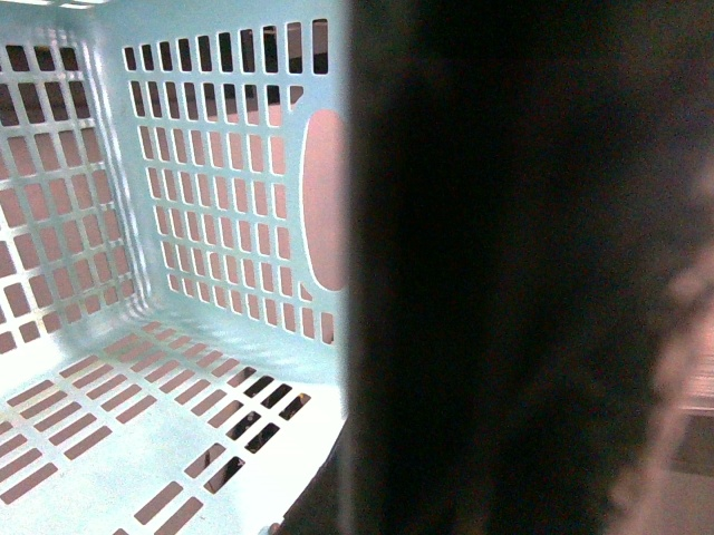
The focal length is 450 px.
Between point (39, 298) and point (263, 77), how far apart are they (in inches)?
8.06

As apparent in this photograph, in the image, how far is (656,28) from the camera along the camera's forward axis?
0.353 ft

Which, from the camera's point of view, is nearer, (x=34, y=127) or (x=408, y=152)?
(x=408, y=152)

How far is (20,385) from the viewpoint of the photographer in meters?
0.282

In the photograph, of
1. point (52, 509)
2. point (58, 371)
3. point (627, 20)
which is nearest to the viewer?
point (627, 20)

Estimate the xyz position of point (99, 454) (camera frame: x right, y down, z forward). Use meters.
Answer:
(-0.142, 0.100, 0.243)

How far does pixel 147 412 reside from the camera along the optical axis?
0.882 feet

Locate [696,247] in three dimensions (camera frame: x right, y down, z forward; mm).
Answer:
(99, -8, 129)

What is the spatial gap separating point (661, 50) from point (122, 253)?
0.334 meters

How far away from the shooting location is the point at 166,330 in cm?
33.6

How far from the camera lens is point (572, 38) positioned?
0.366 ft

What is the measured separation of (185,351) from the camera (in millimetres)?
317

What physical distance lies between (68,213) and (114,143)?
0.185 ft

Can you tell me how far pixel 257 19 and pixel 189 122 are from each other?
79mm

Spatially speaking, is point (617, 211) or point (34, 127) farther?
point (34, 127)

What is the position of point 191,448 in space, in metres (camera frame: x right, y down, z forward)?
(-0.093, 0.098, 0.248)

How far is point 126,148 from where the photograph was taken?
11.96 inches

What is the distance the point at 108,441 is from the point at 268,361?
4.10 inches

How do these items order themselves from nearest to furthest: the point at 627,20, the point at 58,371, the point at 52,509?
the point at 627,20 → the point at 52,509 → the point at 58,371

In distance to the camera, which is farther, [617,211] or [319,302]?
[319,302]

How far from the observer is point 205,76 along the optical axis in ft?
0.839

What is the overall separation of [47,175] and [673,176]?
32.1cm

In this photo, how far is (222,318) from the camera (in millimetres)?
334
